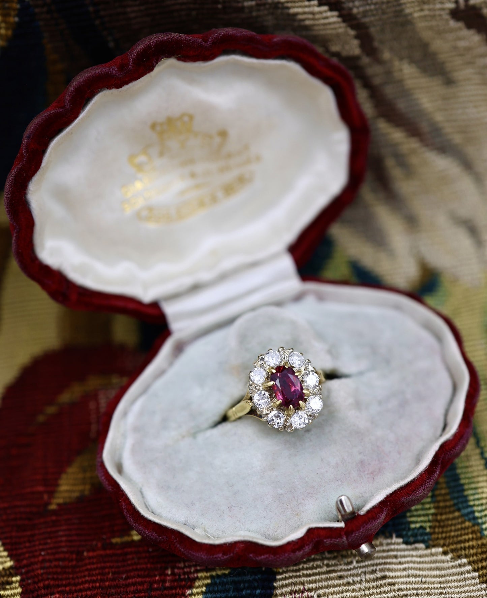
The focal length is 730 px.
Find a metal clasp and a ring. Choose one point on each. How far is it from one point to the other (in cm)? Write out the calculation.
Metal clasp: at (346, 516), depth ≈ 10.5 cm
Ring: at (281, 391), depth ≈ 11.4 cm
Offset in the image plane ≈ 1.9 cm
Depth offset = 11.4 - 10.5 = 0.9 cm
Distance = √(offset in the image plane² + depth offset²) = √(1.9² + 0.9²) = 2.1 cm
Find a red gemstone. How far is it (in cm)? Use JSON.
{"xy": [287, 387], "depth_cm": 11.4}
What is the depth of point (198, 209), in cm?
13.6
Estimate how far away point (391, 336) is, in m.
0.130
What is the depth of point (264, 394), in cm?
11.4
